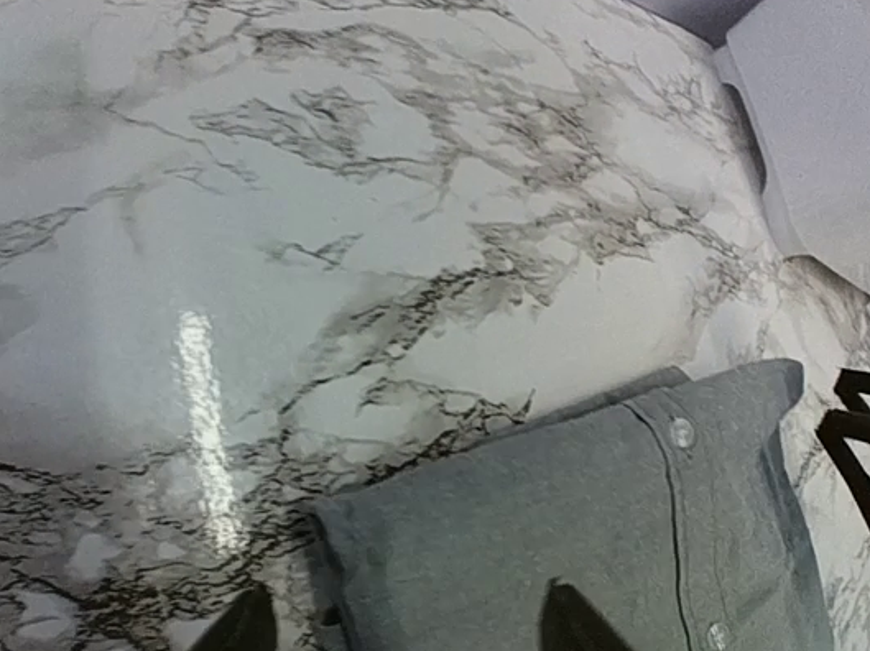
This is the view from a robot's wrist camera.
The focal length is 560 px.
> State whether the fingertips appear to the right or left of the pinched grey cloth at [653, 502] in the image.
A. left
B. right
A
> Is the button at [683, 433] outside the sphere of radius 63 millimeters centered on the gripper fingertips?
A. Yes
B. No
A
